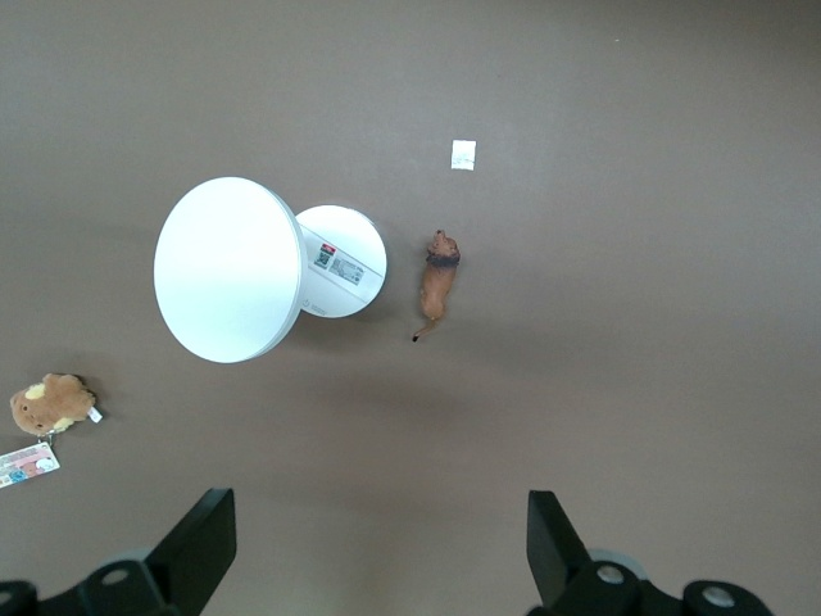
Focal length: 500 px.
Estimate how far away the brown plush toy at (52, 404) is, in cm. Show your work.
Physical size ≈ 5.7 cm
Endpoints: (40, 383), (66, 427)
Apparent size = √((66 − 40)² + (427 − 383)²) = 51 px
Depth = focal length × physical size / apparent size = 500 × 5.7 / 51 = 55.9 cm
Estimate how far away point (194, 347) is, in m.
0.32
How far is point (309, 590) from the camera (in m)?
0.63
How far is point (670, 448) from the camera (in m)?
0.59
